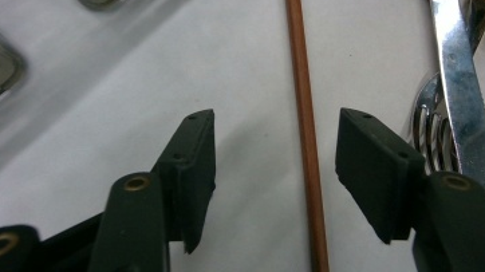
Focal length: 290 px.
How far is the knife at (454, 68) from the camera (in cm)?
12.8
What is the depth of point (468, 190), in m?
0.061
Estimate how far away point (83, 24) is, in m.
0.135
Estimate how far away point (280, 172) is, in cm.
12.6
